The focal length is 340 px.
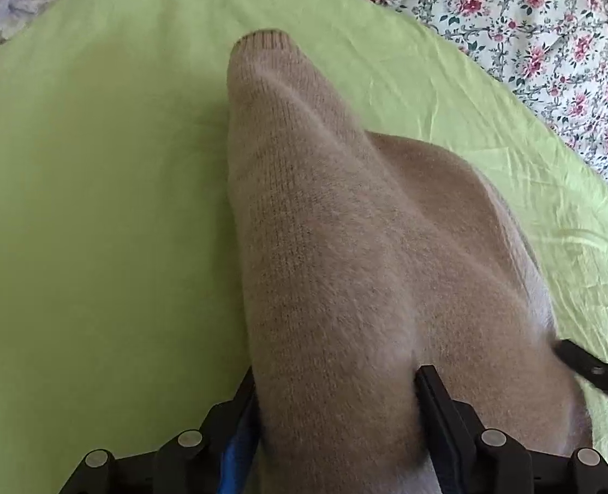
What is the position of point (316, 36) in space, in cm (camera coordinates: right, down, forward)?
(0.6, -21.5, 29.2)

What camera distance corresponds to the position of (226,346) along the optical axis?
0.137m

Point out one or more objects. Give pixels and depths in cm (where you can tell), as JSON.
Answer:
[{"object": "floral bedspread", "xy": [540, 19]}, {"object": "beige knit sweater", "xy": [349, 259], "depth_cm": 9.7}, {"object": "light green sheet", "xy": [48, 248]}]

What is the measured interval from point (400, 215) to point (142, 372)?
0.402 feet

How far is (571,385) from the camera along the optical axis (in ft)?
0.528

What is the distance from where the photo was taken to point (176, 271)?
0.145m

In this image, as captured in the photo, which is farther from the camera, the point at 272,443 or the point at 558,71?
the point at 558,71

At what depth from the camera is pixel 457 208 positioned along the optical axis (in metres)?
0.183

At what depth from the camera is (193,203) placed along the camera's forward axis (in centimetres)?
16.6

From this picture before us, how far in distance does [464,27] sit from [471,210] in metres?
0.373

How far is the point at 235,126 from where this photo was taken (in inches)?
5.34

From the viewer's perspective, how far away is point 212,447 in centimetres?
6.9

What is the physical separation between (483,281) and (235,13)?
311 millimetres

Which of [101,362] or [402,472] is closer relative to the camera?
[402,472]

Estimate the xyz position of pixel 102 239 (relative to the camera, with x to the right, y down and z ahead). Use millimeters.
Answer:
(-94, -6, 137)

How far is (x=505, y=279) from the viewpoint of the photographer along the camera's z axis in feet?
0.562

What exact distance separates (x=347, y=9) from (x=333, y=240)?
37.1 cm

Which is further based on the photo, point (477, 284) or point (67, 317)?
point (477, 284)
